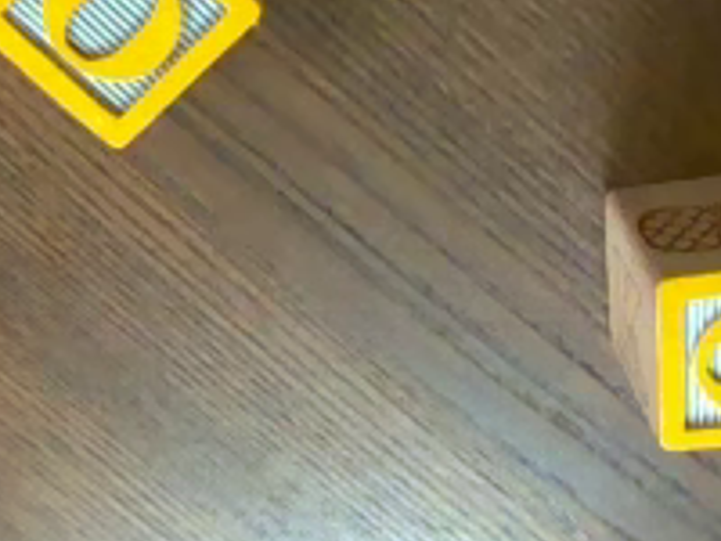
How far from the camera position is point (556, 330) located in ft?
0.712

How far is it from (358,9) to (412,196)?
0.034 metres

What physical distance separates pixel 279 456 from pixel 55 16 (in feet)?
0.343

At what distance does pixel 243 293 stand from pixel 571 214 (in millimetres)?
57

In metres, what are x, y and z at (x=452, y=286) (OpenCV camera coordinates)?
(0.015, 0.002, 0.212)

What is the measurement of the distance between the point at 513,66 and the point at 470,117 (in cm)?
1.1

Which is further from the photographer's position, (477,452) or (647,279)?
(477,452)

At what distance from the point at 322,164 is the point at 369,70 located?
0.71 inches

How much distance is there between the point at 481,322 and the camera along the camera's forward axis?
0.216 meters

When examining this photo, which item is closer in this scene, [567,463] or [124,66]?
[124,66]

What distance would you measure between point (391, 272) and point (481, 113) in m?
0.032

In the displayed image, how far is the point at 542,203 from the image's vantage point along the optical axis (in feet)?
0.673

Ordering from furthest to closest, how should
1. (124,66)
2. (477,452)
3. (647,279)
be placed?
1. (477,452)
2. (647,279)
3. (124,66)

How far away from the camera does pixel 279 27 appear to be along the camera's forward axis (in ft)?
0.616

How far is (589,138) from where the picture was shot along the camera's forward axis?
0.200 metres

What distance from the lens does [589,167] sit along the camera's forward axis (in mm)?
203

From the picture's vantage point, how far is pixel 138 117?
16.2cm

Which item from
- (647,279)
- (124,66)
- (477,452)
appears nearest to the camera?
(124,66)

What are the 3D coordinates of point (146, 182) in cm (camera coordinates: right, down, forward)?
(-3.7, -1.5, 19.9)

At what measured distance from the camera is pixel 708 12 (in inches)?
7.53

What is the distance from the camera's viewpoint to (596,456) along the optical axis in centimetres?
23.0

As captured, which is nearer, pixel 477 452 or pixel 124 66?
pixel 124 66

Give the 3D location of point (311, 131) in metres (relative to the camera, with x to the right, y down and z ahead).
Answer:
(-0.009, -0.023, 0.197)
